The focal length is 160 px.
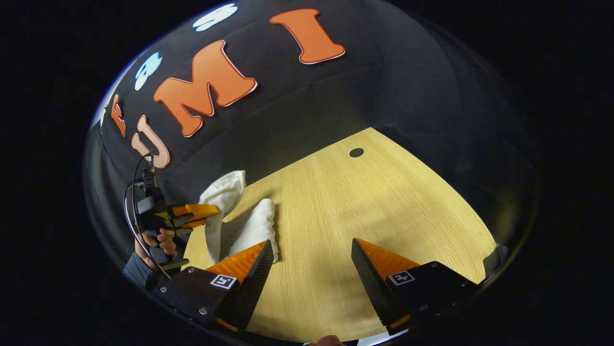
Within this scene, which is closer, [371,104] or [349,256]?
[349,256]

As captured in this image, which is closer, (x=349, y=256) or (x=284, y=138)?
(x=349, y=256)

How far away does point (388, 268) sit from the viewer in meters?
0.081

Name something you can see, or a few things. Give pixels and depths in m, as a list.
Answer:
- trousers [249, 228]: 0.393 m
- table [364, 202]: 0.355 m

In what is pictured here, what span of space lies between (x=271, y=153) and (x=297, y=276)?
506 mm

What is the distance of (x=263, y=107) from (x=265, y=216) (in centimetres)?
39.1

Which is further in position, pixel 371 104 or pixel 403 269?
pixel 371 104

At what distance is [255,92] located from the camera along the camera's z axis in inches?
15.77

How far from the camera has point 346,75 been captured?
0.393m

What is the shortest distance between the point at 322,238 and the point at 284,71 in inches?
21.23

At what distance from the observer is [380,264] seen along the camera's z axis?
8.8 cm

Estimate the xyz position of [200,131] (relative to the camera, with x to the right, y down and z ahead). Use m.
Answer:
(-0.407, -0.193, 0.455)

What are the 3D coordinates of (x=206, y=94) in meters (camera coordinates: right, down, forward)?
(-0.338, -0.308, 0.355)

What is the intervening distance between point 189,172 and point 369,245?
0.799 metres

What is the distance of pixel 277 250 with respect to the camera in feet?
1.132

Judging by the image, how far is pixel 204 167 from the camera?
58.8 centimetres

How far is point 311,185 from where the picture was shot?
1.656ft

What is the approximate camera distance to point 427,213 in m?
0.244
